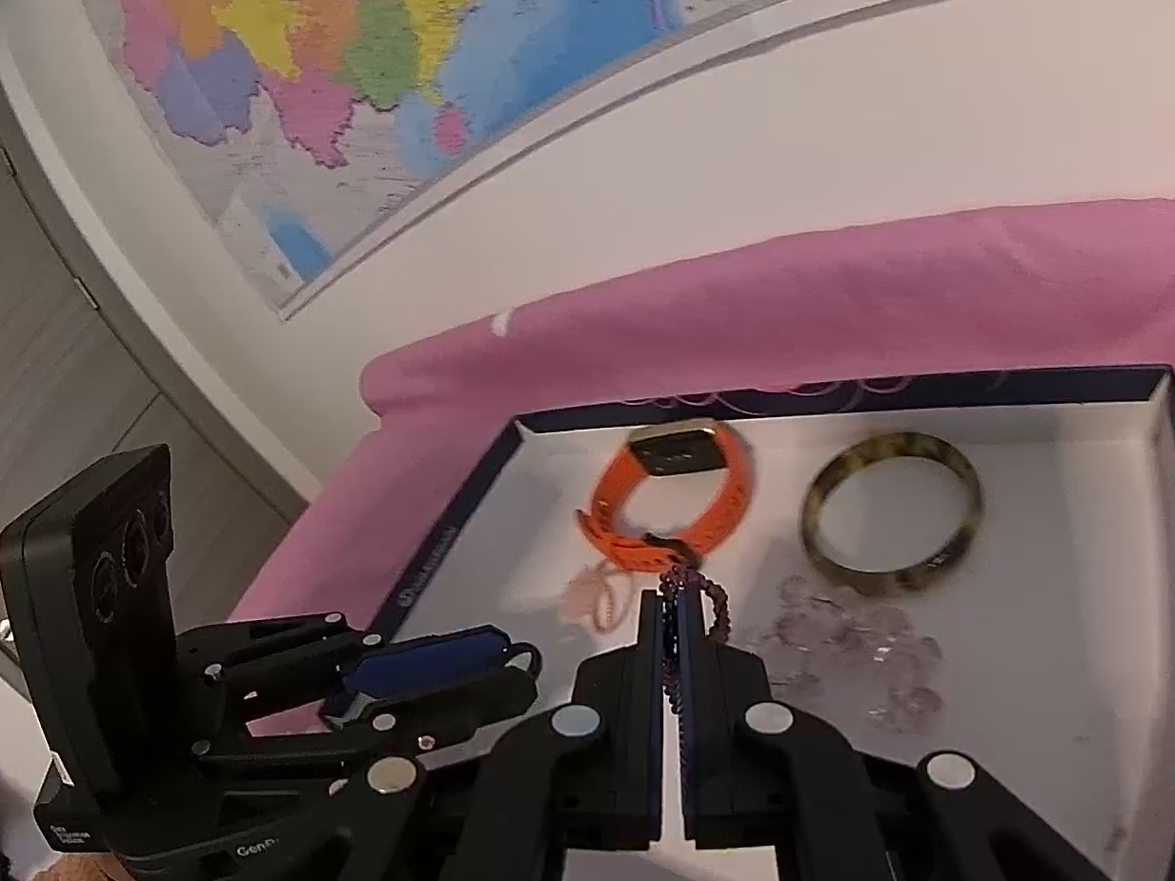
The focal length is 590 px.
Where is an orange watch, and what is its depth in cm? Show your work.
Position in the image: (689, 446)
Edges: (621, 567), (723, 424)
Apparent span = √((723 − 621)² + (567 − 424)²) = 176 px
True span ≈ 6.7 cm
Depth = focal length × true span ÷ apparent span = 590 × 6.7 ÷ 176 = 22.5 cm
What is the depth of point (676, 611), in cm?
11.3
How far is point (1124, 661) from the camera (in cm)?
11.1
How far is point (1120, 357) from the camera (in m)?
0.188
